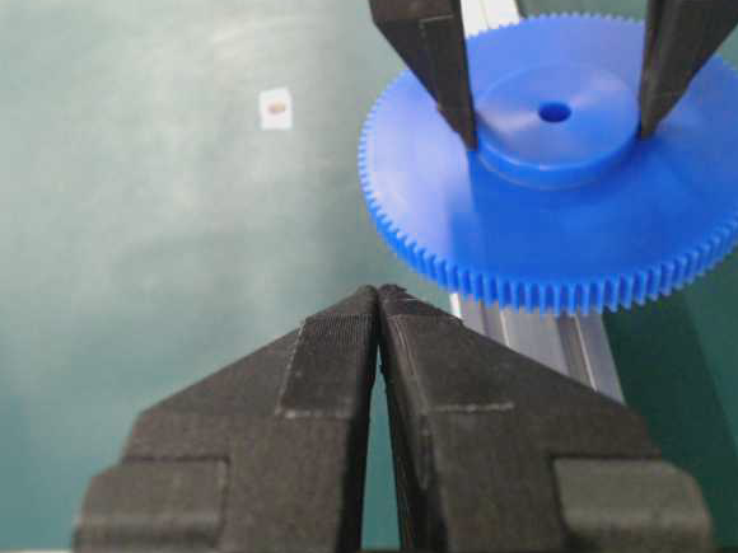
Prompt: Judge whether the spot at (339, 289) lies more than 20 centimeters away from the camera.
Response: yes

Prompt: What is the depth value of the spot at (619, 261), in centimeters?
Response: 22.7 centimeters

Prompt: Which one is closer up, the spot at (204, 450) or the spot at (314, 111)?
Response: the spot at (204, 450)

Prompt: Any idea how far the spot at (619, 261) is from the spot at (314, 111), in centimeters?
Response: 26.2 centimeters

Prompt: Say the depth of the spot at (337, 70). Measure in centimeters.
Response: 46.8 centimeters

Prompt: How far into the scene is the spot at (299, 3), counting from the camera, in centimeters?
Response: 50.3 centimeters

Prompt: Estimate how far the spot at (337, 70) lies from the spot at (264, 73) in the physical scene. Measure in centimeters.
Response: 4.3 centimeters

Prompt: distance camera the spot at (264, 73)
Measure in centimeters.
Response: 47.5 centimeters

